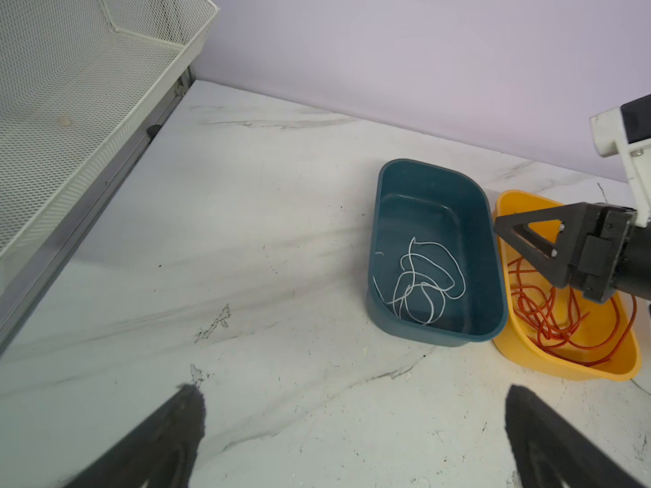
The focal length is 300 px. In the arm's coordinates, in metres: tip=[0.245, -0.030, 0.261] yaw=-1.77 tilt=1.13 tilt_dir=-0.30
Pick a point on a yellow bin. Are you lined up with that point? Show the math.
Yellow bin: pixel (514, 343)
Spot straight below the gripper: (304, 459)
Offset right in the picture ≈ 0.225 m
Offset up in the picture ≈ 0.098 m
Picture right, in the arm's axes = (cos(yaw), sin(yaw)) = (cos(-1.77), sin(-1.77)) = (-0.198, -0.980)
Picture up, in the arm's axes = (-sin(yaw), cos(yaw)) = (0.980, -0.198)
Move = offset right · picture right + offset up · picture up = 0.225 · (-0.198, -0.980) + 0.098 · (0.980, -0.198) = (0.051, -0.240) m
New position = tip + move = (0.245, -0.030) + (0.051, -0.240) = (0.296, -0.270) m
Length of the move = √(0.051² + (-0.240)²) = 0.245 m
Lined up (within 0.02 m)? 0.245 ≥ 0.02, so no
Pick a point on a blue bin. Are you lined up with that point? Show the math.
Blue bin: pixel (430, 203)
Spot straight below the gripper: (304, 459)
Offset right in the picture ≈ 0.172 m
Offset up in the picture ≈ 0.317 m
Picture right, in the arm's axes = (cos(yaw), sin(yaw)) = (cos(-1.77), sin(-1.77)) = (-0.198, -0.980)
Picture up, in the arm's axes = (-sin(yaw), cos(yaw)) = (0.980, -0.198)
Move = offset right · picture right + offset up · picture up = 0.172 · (-0.198, -0.980) + 0.317 · (0.980, -0.198) = (0.277, -0.231) m
New position = tip + move = (0.245, -0.030) + (0.277, -0.231) = (0.522, -0.261) m
Length of the move = √(0.277² + (-0.231)²) = 0.361 m
Lined up (within 0.02 m)? 0.361 ≥ 0.02, so no
